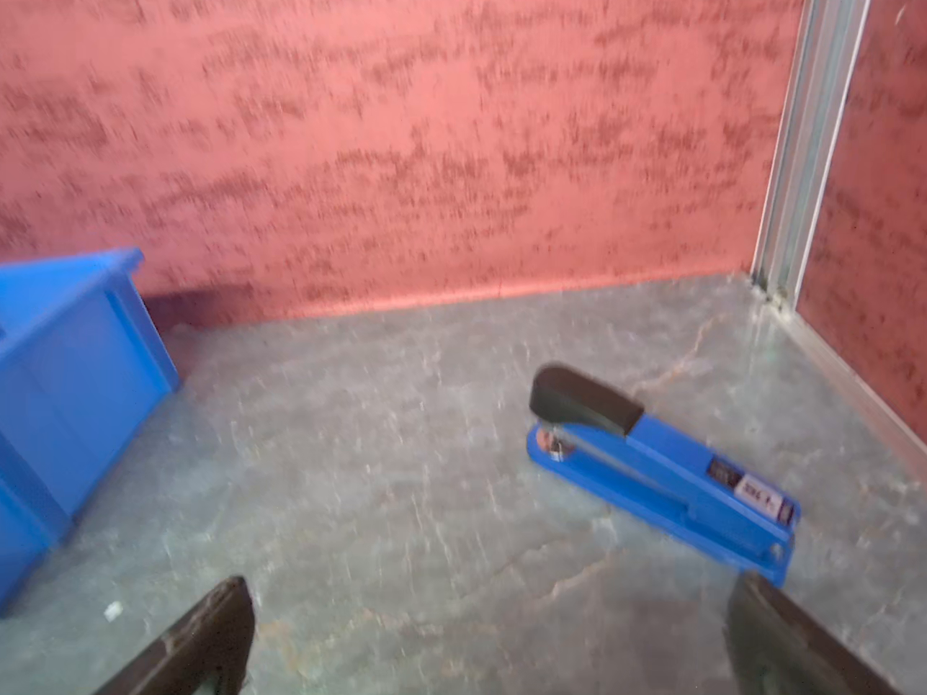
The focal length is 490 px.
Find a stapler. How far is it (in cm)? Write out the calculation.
Position in the image: (598, 441)
Edges: (639, 516), (683, 433)
Size in the image = √((683 - 639)² + (516 - 433)²) = 94 px
Real size ≈ 5.1 cm
Distance = focal length · real size / size in the image = 490 · 5.1 / 94 = 26.6 cm
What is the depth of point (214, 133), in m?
0.435
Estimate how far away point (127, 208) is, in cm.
47.2
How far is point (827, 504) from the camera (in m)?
0.266
